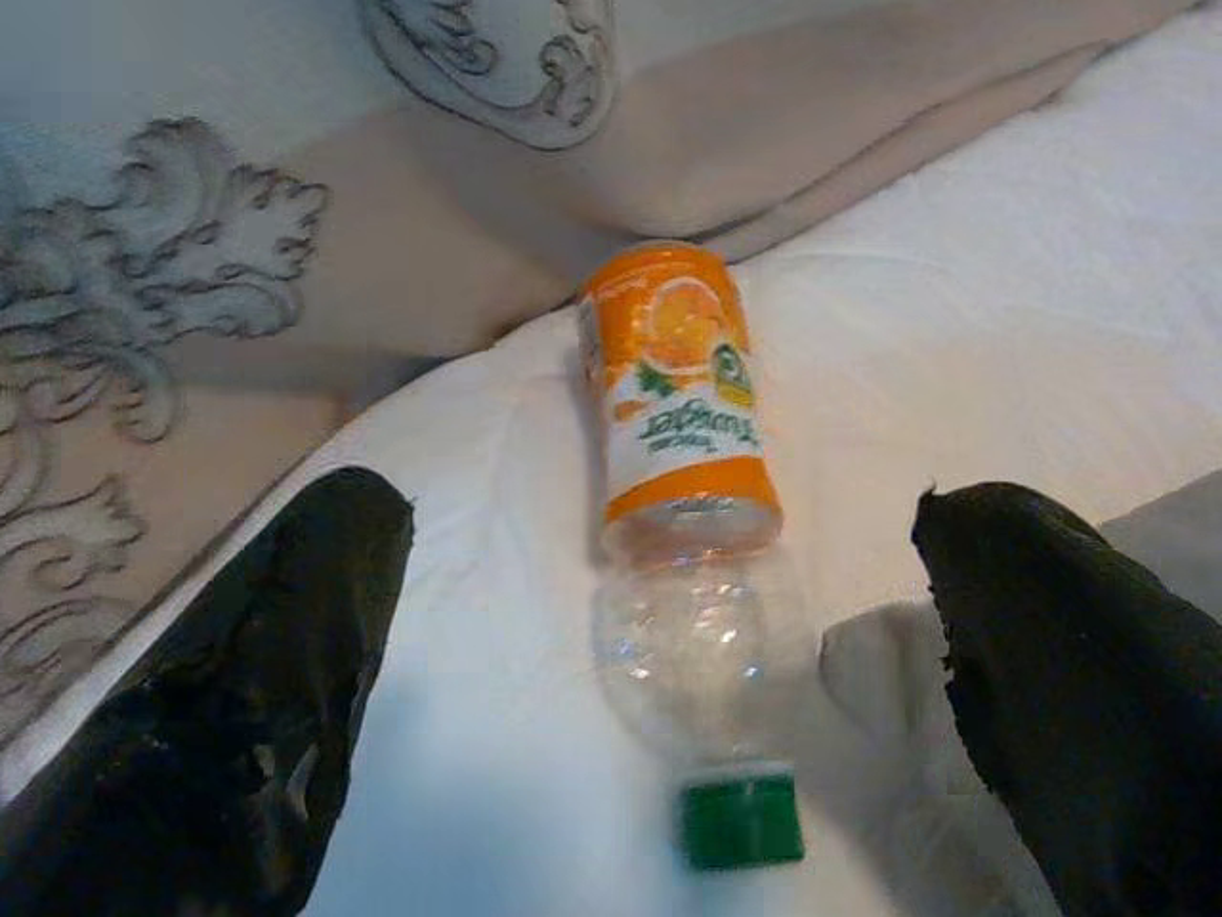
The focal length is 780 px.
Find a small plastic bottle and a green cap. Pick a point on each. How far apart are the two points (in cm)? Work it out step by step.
Small plastic bottle: at (686, 495), depth ≈ 22.5 cm
Green cap: at (739, 816), depth ≈ 20.6 cm
Offset in the image plane ≈ 8.5 cm
Depth offset = 22.5 − 20.6 = 1.9 cm
Distance = √(offset in the image plane² + depth offset²) = √(8.5² + 1.9²) = 8.7 cm
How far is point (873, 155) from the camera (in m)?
0.376
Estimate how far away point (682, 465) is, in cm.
22.9
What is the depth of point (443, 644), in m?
0.236
